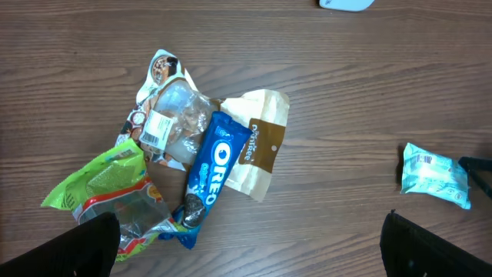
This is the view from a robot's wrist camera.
distance from fingertips to the packet near [434, 176]: 43.1 cm
fingertip-to-snack bag near [110, 187] distance: 27.4 cm
